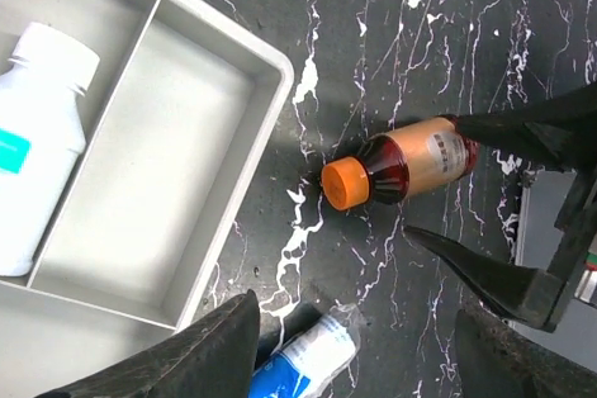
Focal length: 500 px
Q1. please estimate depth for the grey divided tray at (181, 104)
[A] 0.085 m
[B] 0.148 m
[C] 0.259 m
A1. C

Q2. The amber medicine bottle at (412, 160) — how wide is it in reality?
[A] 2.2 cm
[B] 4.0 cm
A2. B

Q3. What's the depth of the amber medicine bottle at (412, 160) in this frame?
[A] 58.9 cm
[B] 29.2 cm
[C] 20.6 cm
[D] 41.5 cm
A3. B

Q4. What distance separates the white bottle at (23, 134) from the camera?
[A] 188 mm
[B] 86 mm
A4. A

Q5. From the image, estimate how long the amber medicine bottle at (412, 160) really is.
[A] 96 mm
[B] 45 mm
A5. A

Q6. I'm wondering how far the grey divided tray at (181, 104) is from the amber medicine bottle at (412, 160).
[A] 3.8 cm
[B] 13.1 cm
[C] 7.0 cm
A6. B

